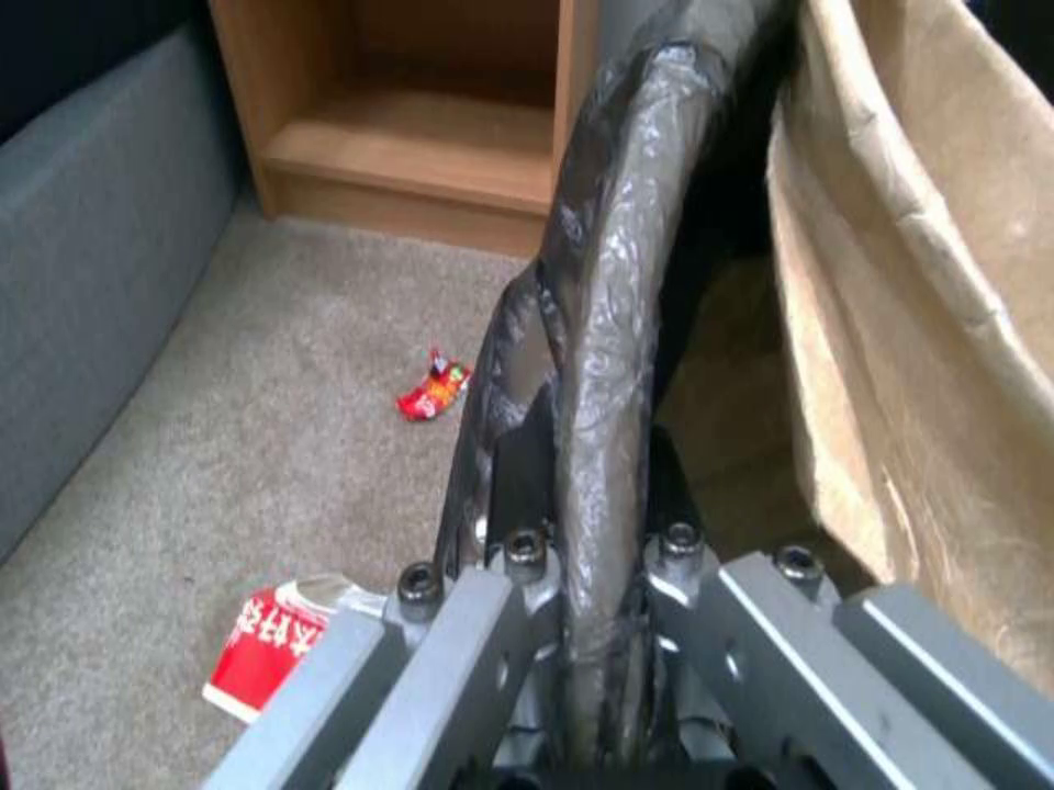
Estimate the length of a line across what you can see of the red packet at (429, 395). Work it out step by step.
Physical size ≈ 7.1 cm
Opposite edges: (412, 420), (454, 361)
Size in pixels = √((454 − 412)² + (420 − 361)²) = 72 px
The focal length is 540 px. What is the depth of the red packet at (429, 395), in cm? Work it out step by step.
Distance from the camera = focal length × physical size / size in pixels = 540 × 7.1 / 72 = 53.2 cm
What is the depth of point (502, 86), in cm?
82.7
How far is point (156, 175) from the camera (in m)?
0.53
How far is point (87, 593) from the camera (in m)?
0.41
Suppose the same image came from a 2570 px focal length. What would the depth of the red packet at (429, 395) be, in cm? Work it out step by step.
Distance from the camera = focal length × physical size / size in pixels = 2570 × 7.1 / 72 = 253.4 cm
